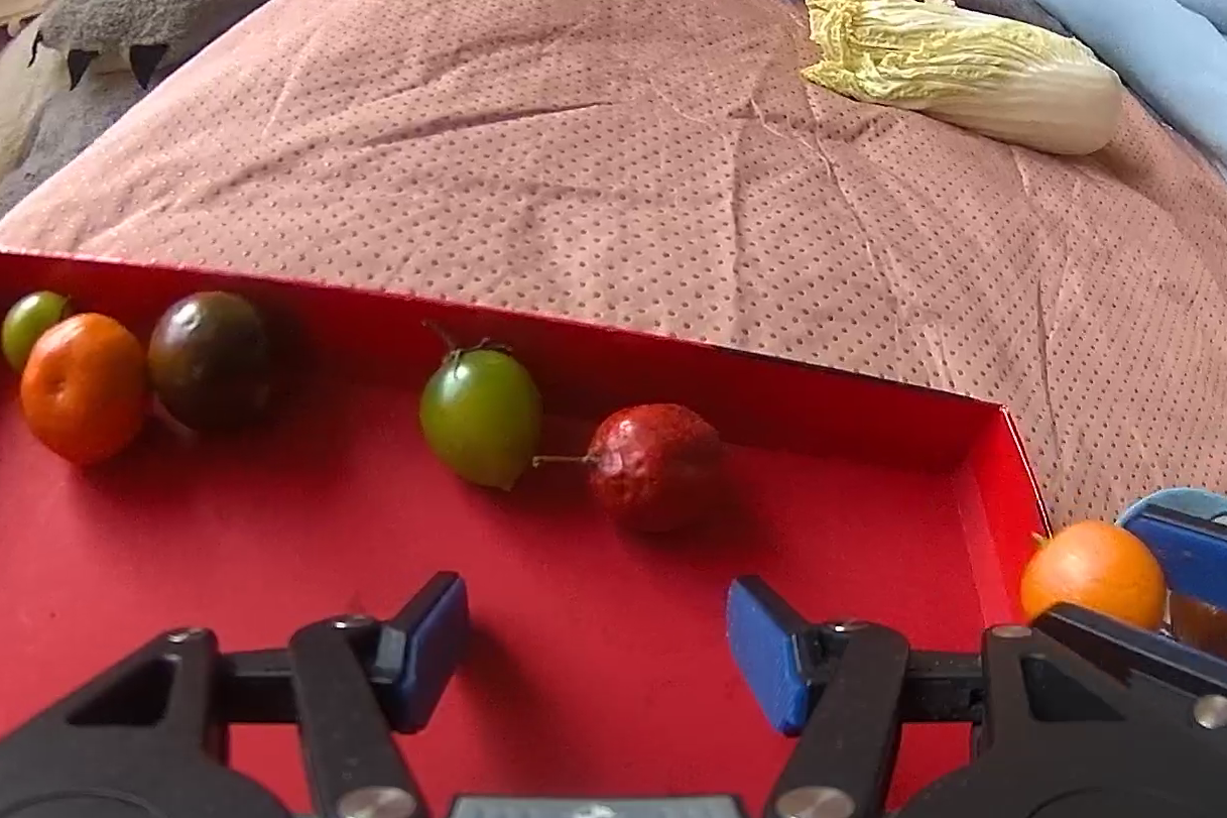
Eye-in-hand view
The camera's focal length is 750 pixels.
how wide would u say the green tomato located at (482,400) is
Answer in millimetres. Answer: 30 millimetres
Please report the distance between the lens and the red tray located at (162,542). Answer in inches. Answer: 7 inches
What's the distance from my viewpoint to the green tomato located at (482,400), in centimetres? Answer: 18 centimetres
